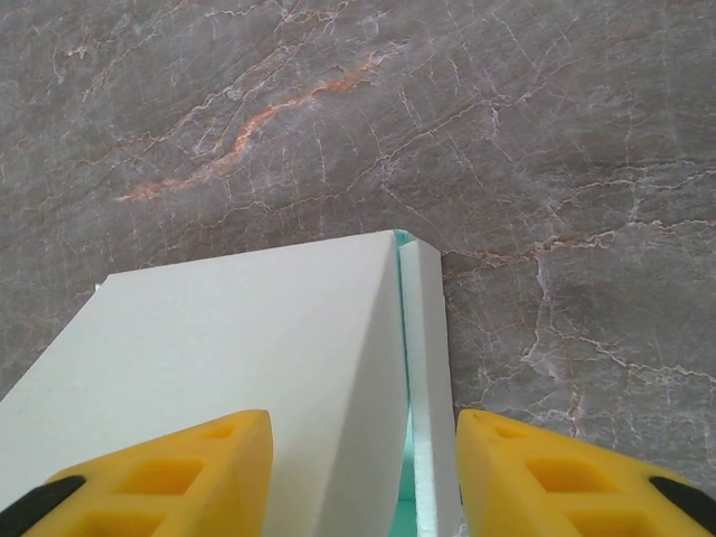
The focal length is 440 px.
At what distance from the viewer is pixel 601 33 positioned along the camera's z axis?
0.163 m

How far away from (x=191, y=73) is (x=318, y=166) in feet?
0.352

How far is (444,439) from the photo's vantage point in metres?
0.146

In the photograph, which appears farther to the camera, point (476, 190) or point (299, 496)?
point (476, 190)

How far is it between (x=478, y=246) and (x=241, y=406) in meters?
0.108

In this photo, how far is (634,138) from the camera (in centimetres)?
15.5

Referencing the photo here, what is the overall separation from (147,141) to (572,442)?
26.9 centimetres

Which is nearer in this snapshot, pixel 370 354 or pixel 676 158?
pixel 370 354

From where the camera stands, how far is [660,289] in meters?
0.148

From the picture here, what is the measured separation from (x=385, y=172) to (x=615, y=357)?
4.54 inches

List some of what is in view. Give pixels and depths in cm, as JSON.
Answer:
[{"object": "lid", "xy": [246, 358], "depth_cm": 12.6}]

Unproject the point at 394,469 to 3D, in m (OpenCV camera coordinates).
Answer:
(0.009, 0.057, 0.121)

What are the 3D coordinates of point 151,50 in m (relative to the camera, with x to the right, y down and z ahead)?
(-0.129, -0.131, 0.266)

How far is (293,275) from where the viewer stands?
0.483 feet

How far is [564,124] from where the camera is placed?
16.5 cm

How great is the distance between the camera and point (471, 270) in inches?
6.88

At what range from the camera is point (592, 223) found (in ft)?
0.519

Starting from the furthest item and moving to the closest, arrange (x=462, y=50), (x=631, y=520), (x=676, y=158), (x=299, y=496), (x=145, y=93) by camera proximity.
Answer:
(x=145, y=93), (x=462, y=50), (x=676, y=158), (x=299, y=496), (x=631, y=520)
